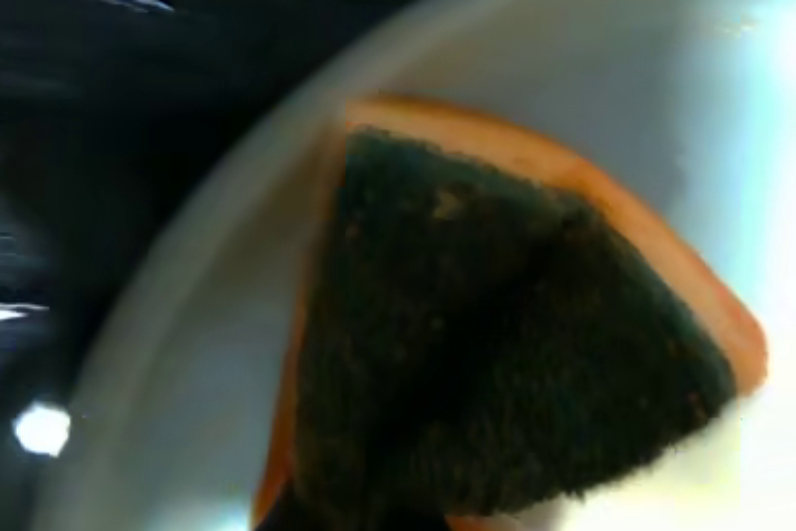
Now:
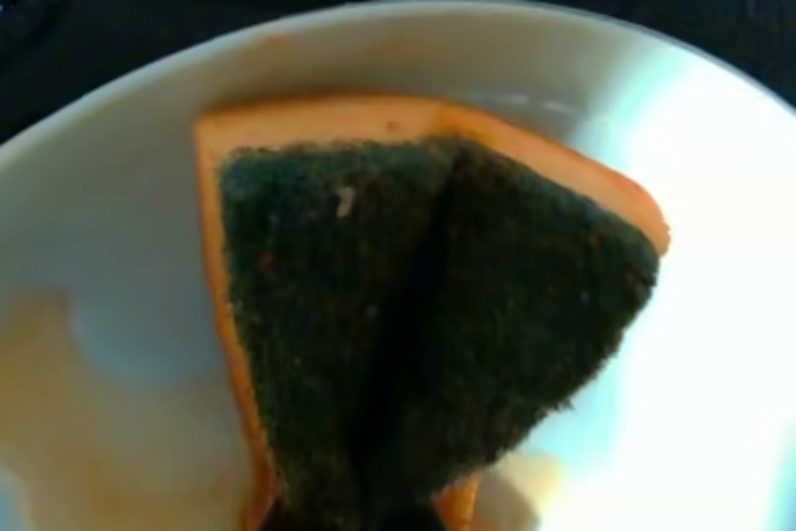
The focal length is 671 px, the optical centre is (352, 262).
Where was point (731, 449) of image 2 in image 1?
out of view
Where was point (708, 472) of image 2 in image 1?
out of view
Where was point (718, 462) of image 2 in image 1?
out of view
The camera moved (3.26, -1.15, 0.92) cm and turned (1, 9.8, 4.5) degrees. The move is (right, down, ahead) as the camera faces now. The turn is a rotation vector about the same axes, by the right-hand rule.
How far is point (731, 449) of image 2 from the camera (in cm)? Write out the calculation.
Same point in image 1: out of view, so can't triangulate
Depth by eye ≈ 11.7 cm
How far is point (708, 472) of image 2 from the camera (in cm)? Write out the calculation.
Same point in image 1: out of view, so can't triangulate
Depth by eye ≈ 11.7 cm
